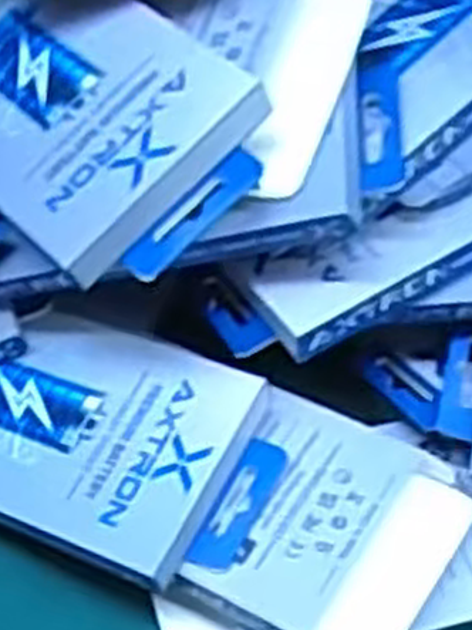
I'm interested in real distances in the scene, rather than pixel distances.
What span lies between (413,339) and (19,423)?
14.2 cm

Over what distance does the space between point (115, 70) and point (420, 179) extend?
0.333 ft

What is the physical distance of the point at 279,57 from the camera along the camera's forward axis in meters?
0.359

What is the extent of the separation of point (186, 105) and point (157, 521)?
0.123 meters

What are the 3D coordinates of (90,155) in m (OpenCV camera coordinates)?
(-0.044, -0.047, 0.339)

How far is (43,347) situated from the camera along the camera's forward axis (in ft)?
1.255

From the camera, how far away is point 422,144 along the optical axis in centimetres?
36.6

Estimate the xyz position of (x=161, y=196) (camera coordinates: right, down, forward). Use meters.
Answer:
(-0.022, -0.034, 0.330)

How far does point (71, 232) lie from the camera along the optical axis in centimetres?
32.8

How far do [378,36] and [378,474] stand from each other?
147 mm

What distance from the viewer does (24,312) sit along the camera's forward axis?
0.392m

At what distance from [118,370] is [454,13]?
0.529ft

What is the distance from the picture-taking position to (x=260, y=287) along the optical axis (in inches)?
14.50

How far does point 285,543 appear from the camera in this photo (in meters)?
0.346

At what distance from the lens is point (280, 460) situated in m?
0.363

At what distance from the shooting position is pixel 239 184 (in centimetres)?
33.2

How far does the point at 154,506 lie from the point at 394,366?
4.45 inches

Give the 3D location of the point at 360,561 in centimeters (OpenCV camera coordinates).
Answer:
(3.9, 7.6, 34.3)
